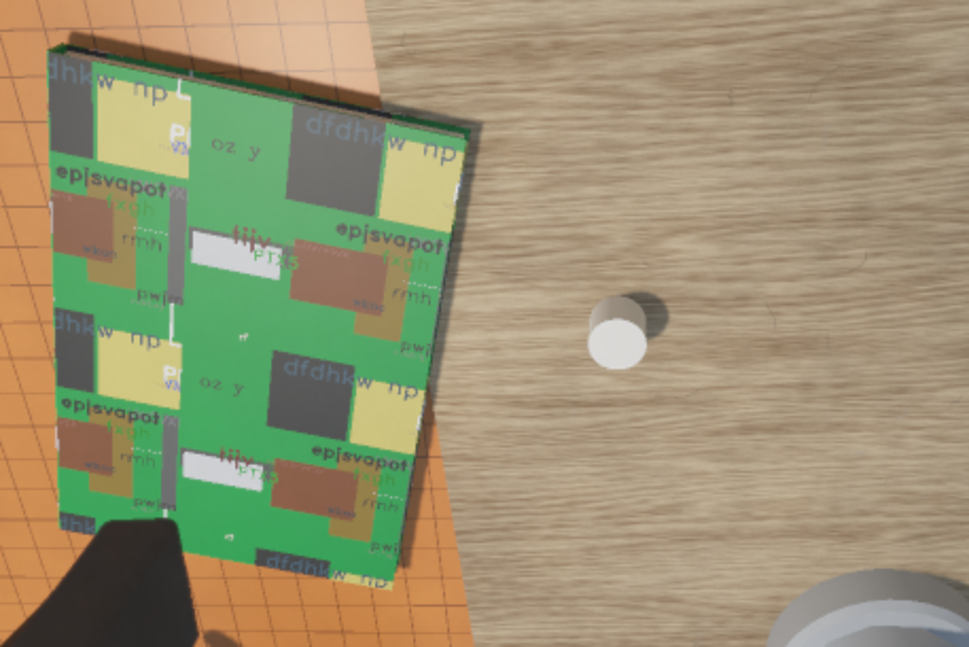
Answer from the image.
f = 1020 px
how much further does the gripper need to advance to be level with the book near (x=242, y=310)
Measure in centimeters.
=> 23.3
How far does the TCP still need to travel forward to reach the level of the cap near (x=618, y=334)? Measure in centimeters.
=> 22.0
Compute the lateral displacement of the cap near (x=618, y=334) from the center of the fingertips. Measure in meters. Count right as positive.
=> 0.016
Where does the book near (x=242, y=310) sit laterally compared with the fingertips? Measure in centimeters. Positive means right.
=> -11.4
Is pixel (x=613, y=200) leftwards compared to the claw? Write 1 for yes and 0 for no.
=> 0
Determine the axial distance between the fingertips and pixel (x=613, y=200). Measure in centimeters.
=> 23.2
